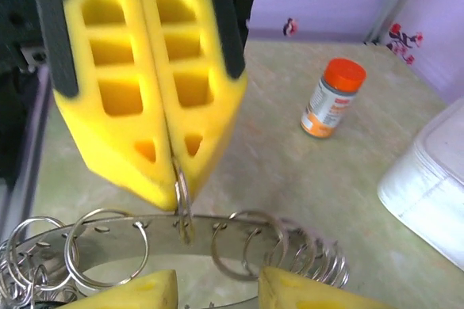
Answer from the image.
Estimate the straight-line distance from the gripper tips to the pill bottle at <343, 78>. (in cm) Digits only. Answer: 36.9
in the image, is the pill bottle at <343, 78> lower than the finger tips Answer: no
